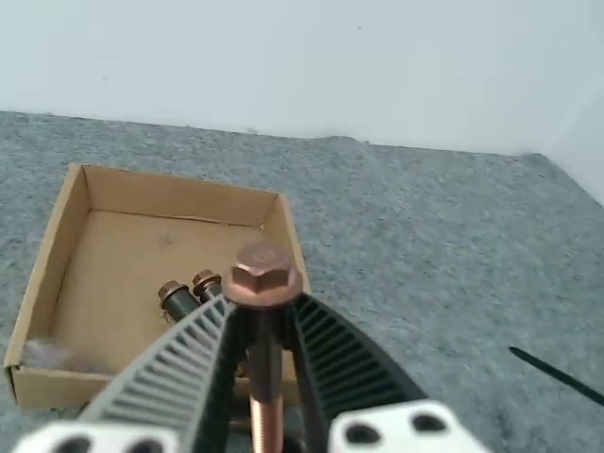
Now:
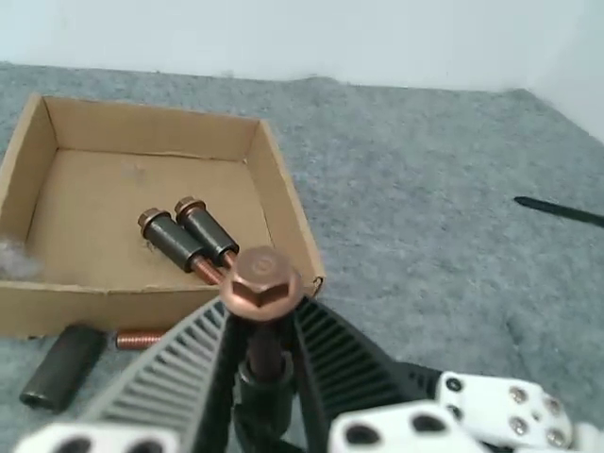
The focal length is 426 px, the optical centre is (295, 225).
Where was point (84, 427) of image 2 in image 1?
on the gripper
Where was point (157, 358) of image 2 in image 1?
on the gripper
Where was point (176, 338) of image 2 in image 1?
on the gripper
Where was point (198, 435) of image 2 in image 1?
on the gripper
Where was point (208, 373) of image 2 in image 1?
on the gripper
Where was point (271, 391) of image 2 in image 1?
moved
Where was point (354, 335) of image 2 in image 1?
on the gripper
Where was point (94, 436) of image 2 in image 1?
on the gripper
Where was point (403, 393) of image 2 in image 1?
on the gripper
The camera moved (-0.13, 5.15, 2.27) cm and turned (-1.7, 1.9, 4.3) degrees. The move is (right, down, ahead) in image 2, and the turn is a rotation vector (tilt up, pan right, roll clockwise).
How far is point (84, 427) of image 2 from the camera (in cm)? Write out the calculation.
In image 1: it moves with the camera, so can't triangulate
Depth ≈ 7.0 cm
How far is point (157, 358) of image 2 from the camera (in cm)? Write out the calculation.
In image 1: it moves with the camera, so can't triangulate
Depth ≈ 9.3 cm
